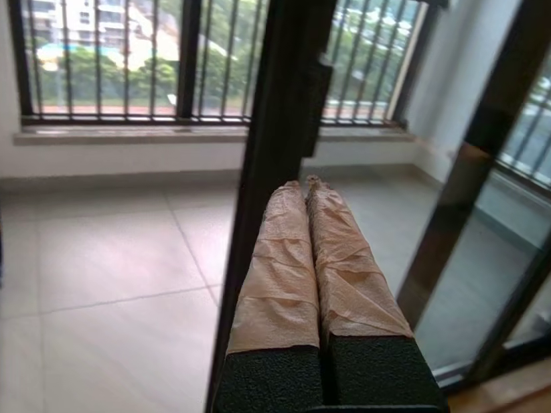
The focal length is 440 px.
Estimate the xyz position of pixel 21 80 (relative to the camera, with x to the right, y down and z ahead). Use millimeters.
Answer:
(-1137, -562, 1910)

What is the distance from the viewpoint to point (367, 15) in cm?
241.4

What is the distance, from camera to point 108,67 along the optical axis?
205.2 centimetres

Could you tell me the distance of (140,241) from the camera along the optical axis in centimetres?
189.7

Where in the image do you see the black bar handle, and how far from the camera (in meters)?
[318,108], 0.560 meters

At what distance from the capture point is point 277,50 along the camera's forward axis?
1.715 ft

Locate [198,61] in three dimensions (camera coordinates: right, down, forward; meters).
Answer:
(-0.390, -0.732, 2.200)

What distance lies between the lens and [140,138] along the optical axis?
7.146 feet

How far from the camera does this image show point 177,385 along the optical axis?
4.340ft

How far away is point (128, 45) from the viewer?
2.034 m

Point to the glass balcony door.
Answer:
(278, 108)

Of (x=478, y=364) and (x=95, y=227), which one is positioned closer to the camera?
(x=478, y=364)

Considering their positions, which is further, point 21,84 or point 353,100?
point 353,100

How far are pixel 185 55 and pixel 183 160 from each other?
54.2 centimetres

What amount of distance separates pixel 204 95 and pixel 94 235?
0.955 m

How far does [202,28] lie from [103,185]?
0.929 metres

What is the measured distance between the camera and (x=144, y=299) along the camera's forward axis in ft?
5.271

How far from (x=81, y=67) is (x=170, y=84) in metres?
0.427
